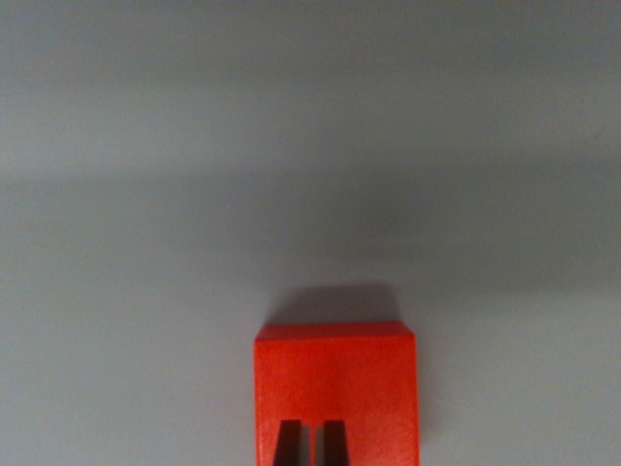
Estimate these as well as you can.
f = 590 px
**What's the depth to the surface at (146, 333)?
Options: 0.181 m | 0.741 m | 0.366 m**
0.181 m

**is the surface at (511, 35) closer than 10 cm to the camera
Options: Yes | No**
No

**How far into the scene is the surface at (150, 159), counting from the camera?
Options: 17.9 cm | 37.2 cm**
17.9 cm

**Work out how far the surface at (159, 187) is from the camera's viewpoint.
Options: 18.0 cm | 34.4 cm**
18.0 cm

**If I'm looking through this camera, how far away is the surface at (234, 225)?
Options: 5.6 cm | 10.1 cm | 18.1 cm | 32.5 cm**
18.1 cm

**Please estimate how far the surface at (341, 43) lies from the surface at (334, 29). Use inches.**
0.2 in

